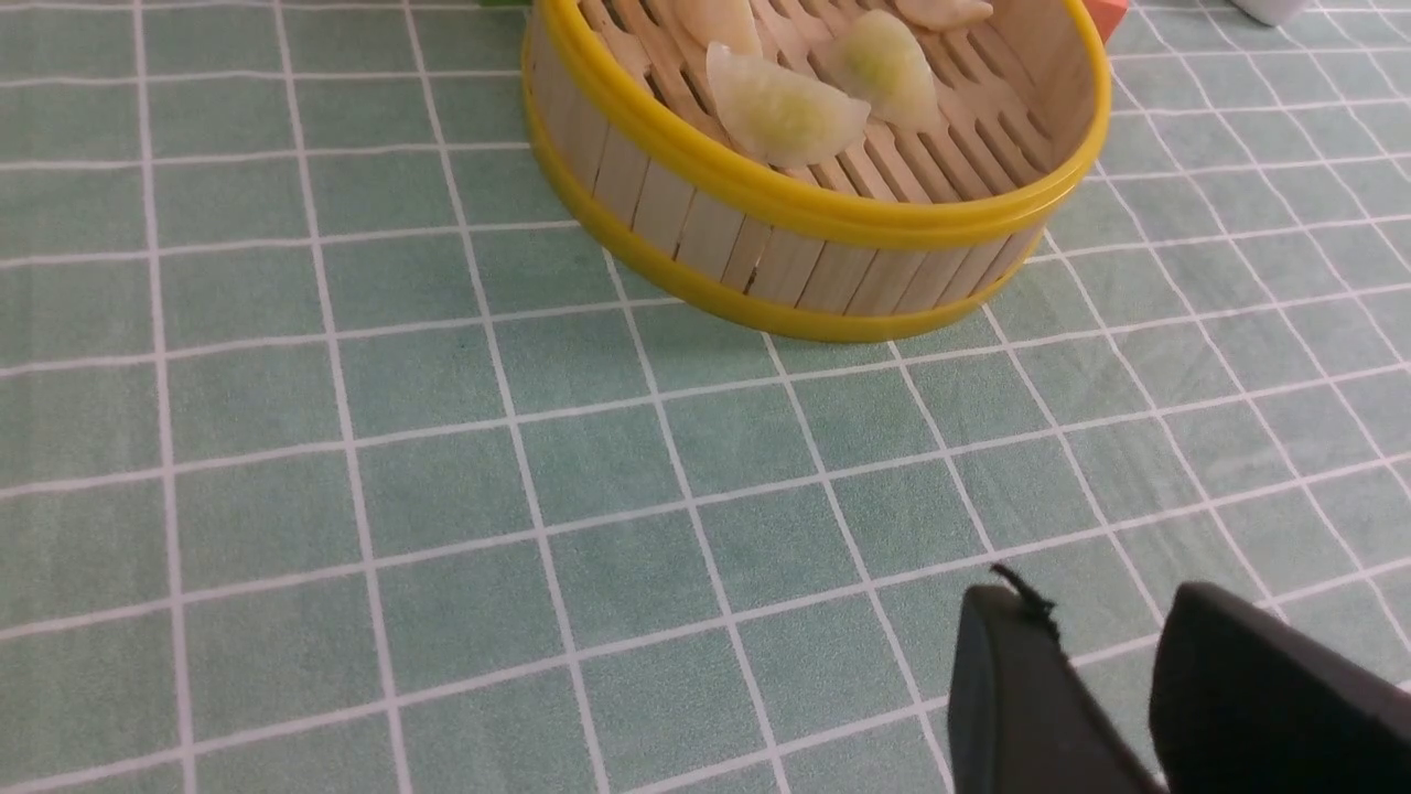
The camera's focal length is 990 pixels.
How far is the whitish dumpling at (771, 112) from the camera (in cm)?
36.7
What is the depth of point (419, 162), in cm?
35.6
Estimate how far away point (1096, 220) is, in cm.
44.3
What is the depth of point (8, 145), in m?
0.316
